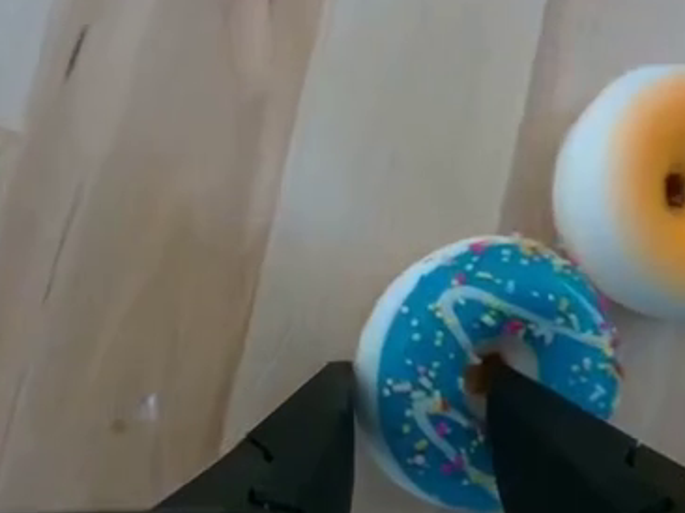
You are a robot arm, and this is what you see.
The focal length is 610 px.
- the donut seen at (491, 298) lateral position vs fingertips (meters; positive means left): -0.010
